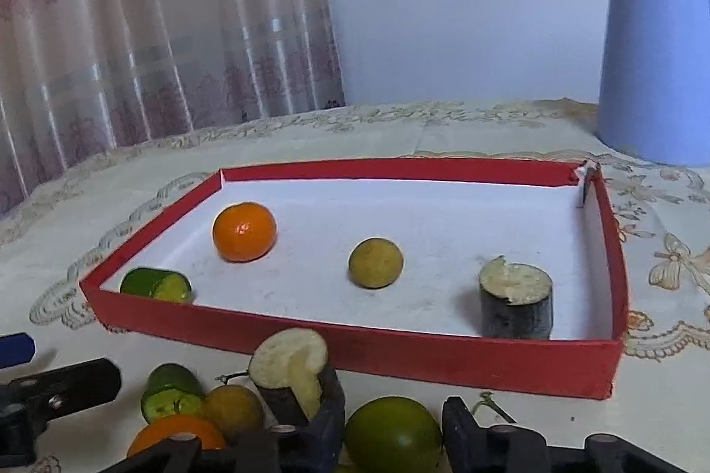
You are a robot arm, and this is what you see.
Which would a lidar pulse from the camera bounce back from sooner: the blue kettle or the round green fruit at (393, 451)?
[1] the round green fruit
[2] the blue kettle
[1]
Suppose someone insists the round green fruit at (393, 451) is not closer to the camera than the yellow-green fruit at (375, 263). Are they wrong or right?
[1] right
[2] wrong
[2]
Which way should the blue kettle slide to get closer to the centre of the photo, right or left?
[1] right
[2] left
[2]
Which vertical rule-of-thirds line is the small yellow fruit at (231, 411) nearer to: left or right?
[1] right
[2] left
[2]
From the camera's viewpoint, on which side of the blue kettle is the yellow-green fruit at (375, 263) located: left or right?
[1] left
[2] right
[1]
